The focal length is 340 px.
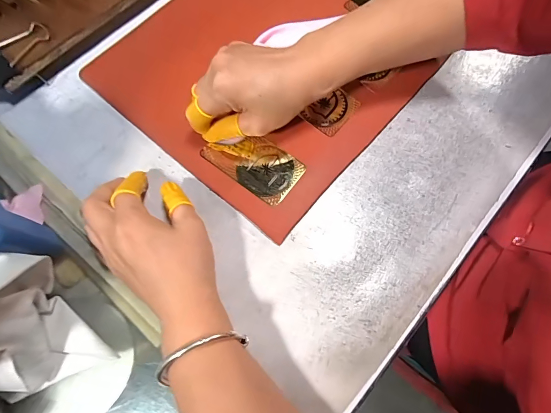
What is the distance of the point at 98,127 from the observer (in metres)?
0.335

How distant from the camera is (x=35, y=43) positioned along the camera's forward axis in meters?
0.325

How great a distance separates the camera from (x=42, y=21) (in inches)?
12.55

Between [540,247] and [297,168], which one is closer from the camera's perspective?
[540,247]

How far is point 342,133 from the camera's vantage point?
312mm

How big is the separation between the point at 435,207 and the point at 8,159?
15.20 inches

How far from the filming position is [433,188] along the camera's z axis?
29.5 cm

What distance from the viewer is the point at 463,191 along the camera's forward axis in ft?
0.958

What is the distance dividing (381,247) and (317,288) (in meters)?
0.064

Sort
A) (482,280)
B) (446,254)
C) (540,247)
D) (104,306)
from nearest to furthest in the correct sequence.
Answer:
(540,247)
(446,254)
(104,306)
(482,280)

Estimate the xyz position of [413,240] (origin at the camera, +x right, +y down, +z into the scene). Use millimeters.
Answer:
(118, 29, 281)

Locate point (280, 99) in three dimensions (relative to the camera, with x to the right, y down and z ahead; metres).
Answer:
(0.005, -0.082, 0.262)

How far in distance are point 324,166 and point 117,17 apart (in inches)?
10.35

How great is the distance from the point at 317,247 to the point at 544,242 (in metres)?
0.161

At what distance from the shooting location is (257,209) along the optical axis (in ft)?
0.962

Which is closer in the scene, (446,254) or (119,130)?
(446,254)

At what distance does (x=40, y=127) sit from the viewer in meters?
0.338

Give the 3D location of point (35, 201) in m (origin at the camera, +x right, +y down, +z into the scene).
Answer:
(-0.205, -0.004, 0.311)

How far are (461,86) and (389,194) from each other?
0.475ft

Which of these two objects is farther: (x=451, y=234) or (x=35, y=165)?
(x=35, y=165)

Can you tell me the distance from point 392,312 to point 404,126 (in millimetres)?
173

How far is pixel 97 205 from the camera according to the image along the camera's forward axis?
0.268 meters

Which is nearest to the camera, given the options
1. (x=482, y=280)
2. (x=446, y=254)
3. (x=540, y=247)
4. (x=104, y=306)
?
(x=540, y=247)
